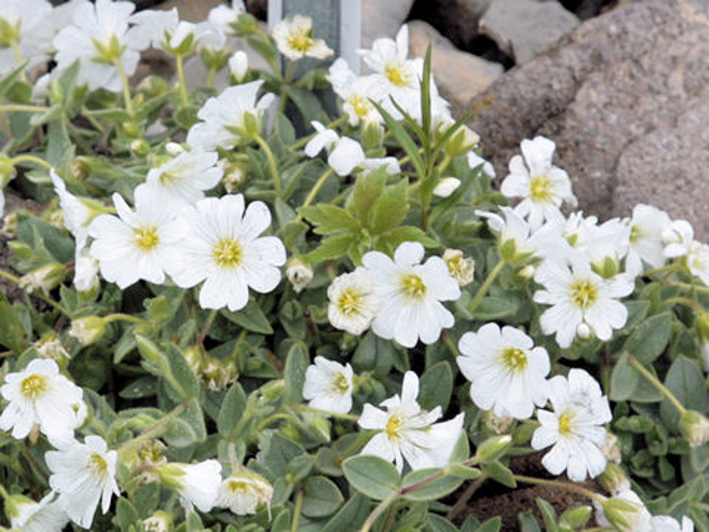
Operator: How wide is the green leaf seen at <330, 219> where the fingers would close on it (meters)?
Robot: About 0.006 metres.
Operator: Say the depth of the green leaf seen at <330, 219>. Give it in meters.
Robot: About 0.323 metres.
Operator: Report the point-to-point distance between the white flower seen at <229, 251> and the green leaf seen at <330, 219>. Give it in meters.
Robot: About 0.024 metres.
